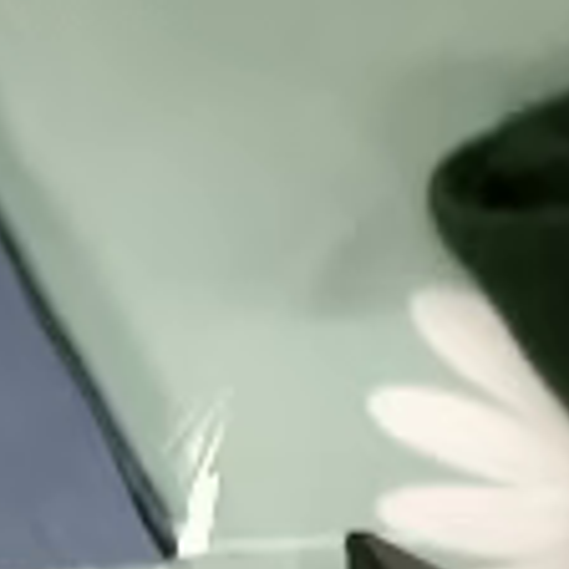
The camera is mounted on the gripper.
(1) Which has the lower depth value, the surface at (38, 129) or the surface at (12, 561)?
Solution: The surface at (38, 129) and the surface at (12, 561) differ in depth, and the closer of them is the surface at (38, 129).
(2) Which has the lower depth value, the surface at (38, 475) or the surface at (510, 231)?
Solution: The surface at (38, 475) and the surface at (510, 231) differ in depth, and the closer of them is the surface at (510, 231).
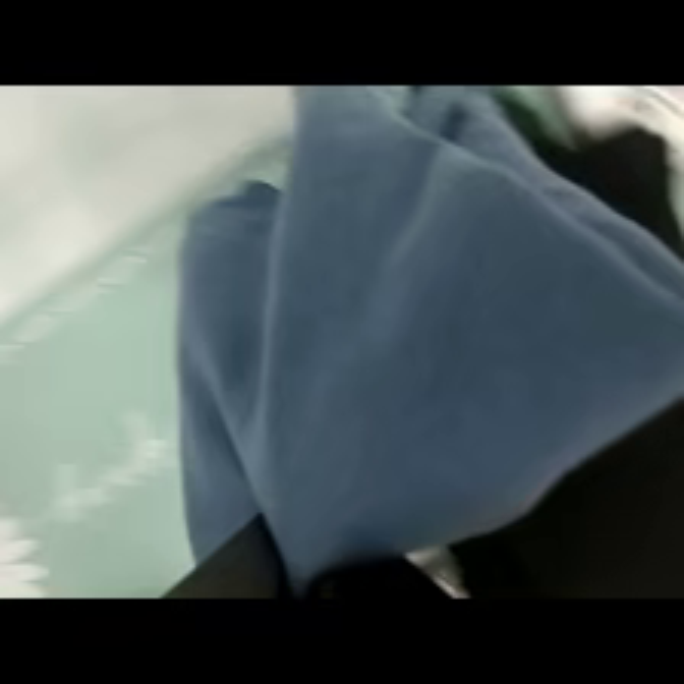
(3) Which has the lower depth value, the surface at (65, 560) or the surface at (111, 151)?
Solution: The surface at (65, 560) and the surface at (111, 151) differ in depth, and the closer of them is the surface at (111, 151).
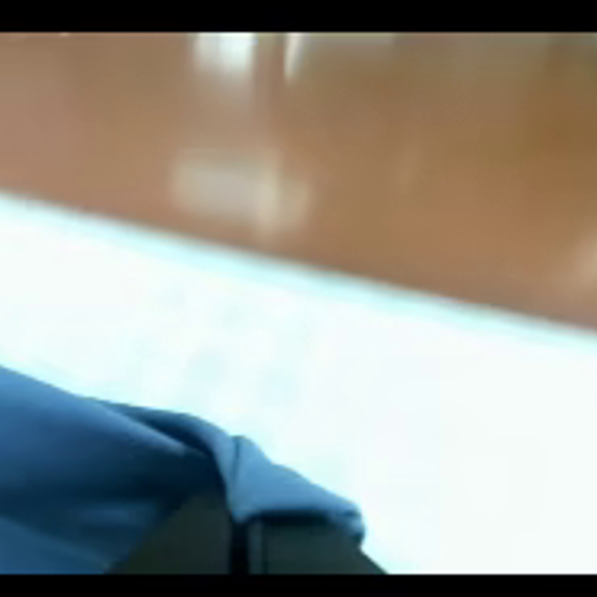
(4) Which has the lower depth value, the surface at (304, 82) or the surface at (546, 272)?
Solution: The surface at (304, 82) and the surface at (546, 272) differ in depth, and the closer of them is the surface at (546, 272).
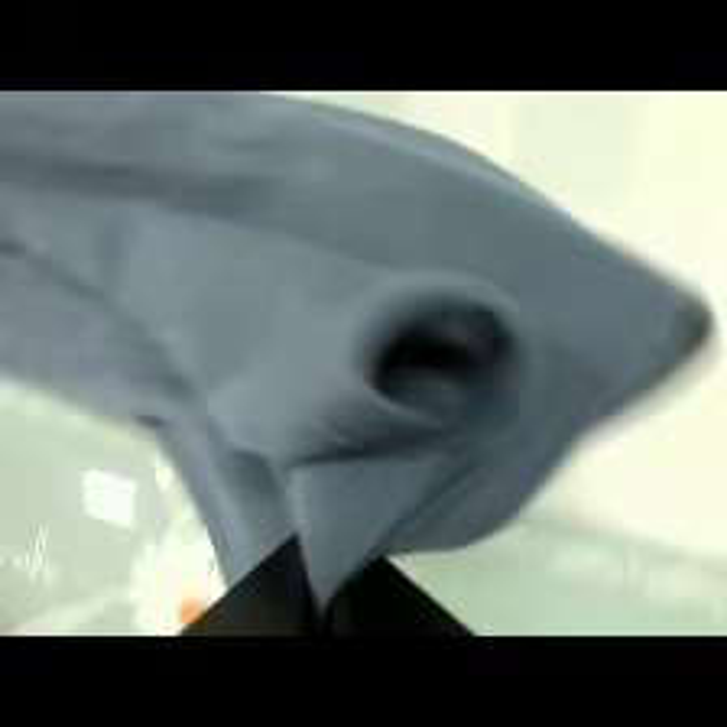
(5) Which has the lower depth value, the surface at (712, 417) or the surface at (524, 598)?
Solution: The surface at (712, 417) and the surface at (524, 598) differ in depth, and the closer of them is the surface at (712, 417).
